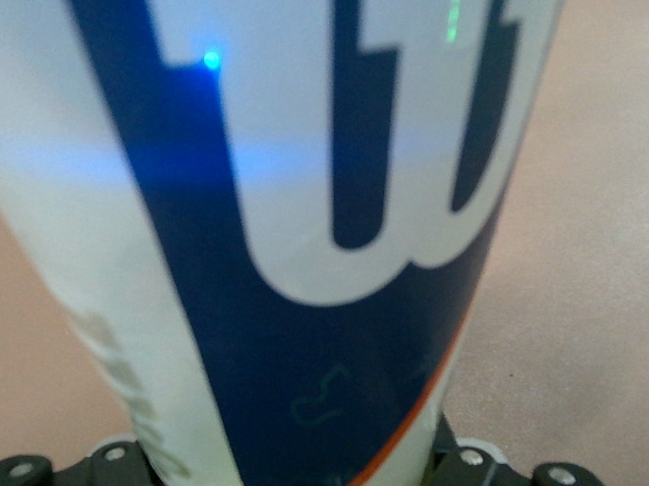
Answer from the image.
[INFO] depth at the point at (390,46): 2.4 in.
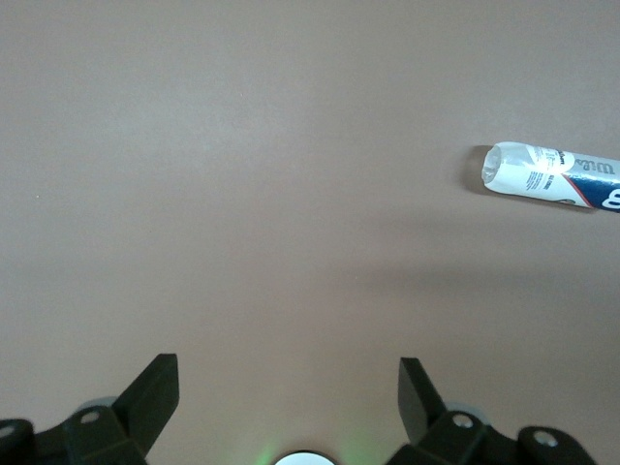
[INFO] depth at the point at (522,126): 23.0 in.
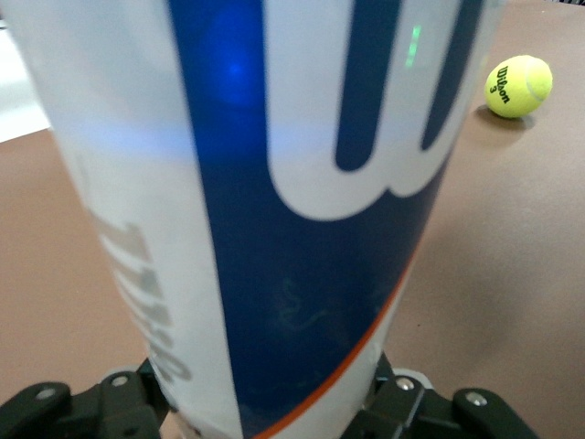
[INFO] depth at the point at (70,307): 9.4 in.
